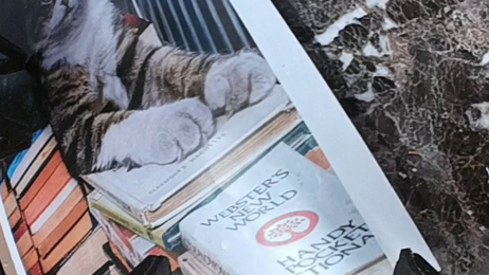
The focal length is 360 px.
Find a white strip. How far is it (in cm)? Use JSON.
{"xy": [377, 201], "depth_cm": 13.0}
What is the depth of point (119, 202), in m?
0.182
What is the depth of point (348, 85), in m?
0.148
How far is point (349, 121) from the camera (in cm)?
13.9
